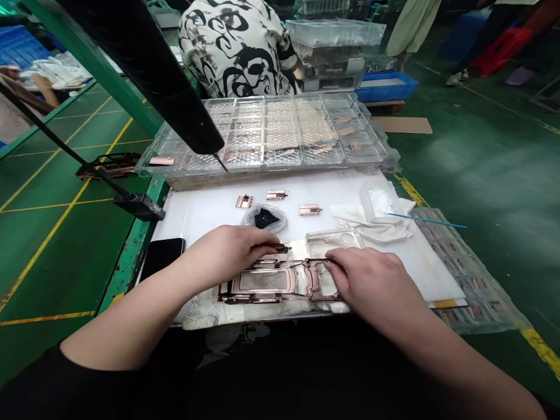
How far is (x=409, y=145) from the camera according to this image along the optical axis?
5.656 ft

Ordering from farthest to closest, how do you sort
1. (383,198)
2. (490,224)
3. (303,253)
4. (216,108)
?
(490,224) → (216,108) → (383,198) → (303,253)

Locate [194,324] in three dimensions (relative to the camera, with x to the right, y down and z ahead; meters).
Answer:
(-0.134, 0.237, 0.284)

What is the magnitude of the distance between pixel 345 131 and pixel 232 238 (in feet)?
1.555

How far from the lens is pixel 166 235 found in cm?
42.5

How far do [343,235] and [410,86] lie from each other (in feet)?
8.032

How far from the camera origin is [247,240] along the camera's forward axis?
0.784 feet

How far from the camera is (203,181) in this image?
0.481 m

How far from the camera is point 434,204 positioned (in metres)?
1.363

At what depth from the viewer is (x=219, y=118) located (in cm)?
54.8

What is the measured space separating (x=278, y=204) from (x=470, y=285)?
830 mm

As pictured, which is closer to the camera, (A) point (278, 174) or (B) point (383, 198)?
(B) point (383, 198)

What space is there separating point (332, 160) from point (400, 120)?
2.024 metres

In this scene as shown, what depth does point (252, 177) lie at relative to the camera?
0.541 meters

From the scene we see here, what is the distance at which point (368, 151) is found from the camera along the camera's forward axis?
427mm

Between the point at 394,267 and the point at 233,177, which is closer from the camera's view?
the point at 394,267

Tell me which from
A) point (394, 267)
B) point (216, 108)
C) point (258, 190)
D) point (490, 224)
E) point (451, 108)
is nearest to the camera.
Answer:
point (394, 267)

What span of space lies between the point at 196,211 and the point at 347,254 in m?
0.373

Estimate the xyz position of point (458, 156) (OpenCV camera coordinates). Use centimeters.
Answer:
(161.4, -64.3, 165.9)

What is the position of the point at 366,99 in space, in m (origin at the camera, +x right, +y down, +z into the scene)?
(0.822, -1.387, 1.762)

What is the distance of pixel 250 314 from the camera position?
0.999 ft

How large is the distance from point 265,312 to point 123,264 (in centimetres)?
33.5

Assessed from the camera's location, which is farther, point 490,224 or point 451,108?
point 451,108
